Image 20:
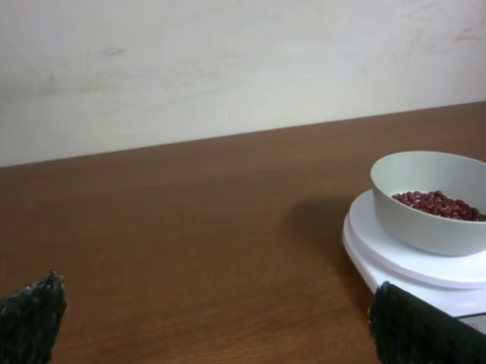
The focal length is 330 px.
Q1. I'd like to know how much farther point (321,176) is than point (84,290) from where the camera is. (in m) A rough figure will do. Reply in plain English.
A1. Approximately 0.17 m.

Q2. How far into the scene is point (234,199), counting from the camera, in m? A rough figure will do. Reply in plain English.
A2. Its depth is about 0.44 m.

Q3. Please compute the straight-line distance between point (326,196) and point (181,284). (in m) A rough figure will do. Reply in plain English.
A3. They're about 0.22 m apart.

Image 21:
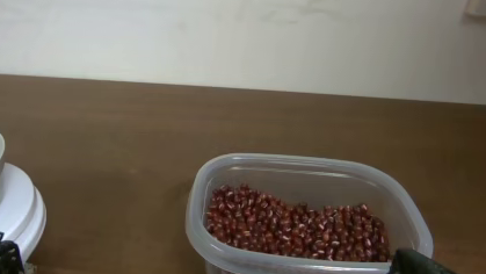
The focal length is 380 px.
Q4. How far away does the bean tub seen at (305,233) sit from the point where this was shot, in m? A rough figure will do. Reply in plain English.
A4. That's 0.30 m.

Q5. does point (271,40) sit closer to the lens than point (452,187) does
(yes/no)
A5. no

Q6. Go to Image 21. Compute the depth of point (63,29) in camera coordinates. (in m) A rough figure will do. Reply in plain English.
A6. Looks like 0.57 m.

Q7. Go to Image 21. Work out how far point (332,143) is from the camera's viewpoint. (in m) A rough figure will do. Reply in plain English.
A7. The camera is 0.50 m from point (332,143).

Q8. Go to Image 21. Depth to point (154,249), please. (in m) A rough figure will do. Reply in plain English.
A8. Close to 0.32 m.

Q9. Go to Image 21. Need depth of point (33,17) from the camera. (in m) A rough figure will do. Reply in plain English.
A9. Roughly 0.56 m.

